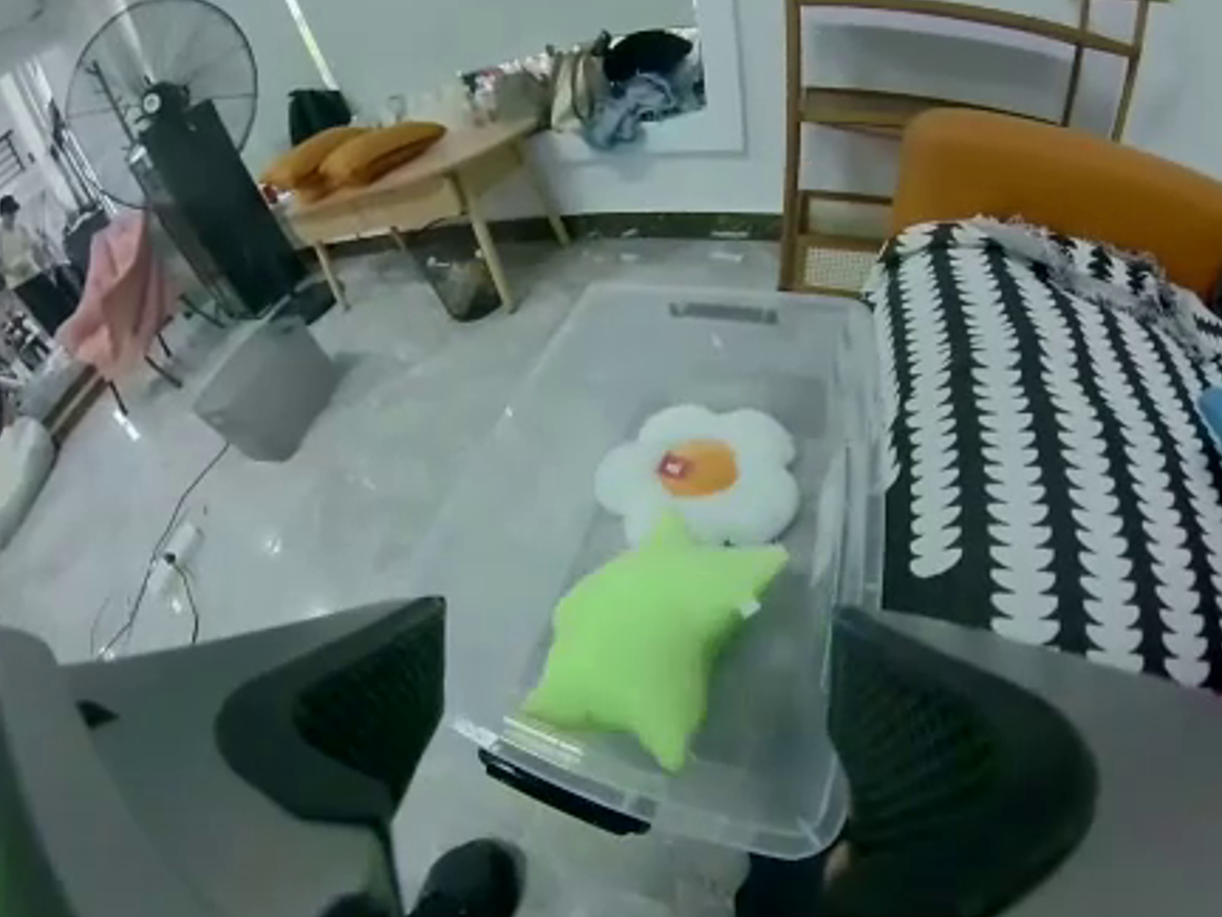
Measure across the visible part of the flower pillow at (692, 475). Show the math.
Real size ≈ 33.9 cm
Edge pixels: (595, 475), (790, 475)
Apparent size = 790 - 595 = 195 px
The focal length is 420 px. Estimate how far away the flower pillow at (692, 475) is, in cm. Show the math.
Depth = focal length * real size / apparent size = 420 * 33.9 / 195 = 73.0 cm
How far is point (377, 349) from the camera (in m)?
1.28
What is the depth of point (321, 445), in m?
1.02
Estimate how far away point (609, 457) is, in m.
0.77
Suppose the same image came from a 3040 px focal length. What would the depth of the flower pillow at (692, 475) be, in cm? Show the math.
Depth = focal length * real size / apparent size = 3040 * 33.9 / 195 = 528.5 cm
